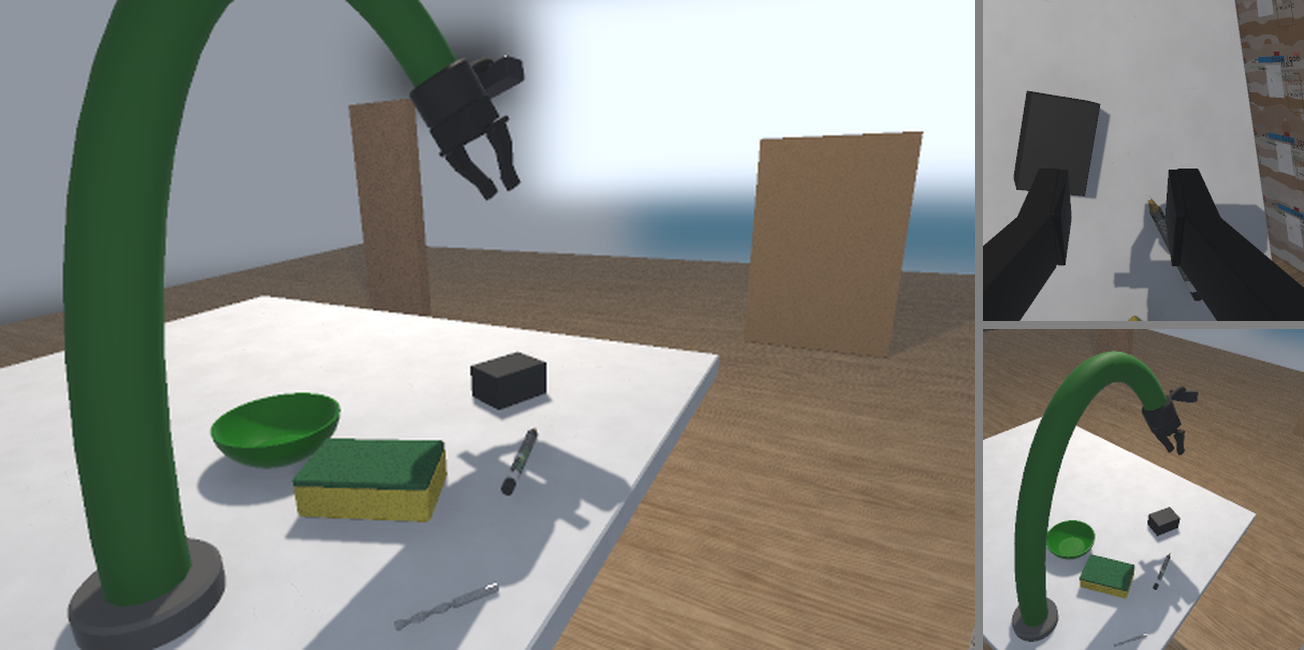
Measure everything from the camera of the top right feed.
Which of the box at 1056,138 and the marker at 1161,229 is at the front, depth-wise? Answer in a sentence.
The nearer to the camera, of the box at 1056,138 and the marker at 1161,229, is the box.

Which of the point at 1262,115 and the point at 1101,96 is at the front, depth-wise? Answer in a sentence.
The nearer to the camera, of the point at 1262,115 and the point at 1101,96, is the point at 1101,96.

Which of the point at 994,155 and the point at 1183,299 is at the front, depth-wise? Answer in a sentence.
The nearer to the camera, of the point at 994,155 and the point at 1183,299, is the point at 994,155.

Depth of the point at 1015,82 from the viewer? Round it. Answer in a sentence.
Relative to the camera, the point at 1015,82 sits at a depth of 32 cm.

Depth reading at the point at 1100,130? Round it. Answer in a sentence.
From the lens, the point at 1100,130 is about 35 cm away.

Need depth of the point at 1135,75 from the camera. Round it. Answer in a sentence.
In this image, the depth of the point at 1135,75 is roughly 36 cm.

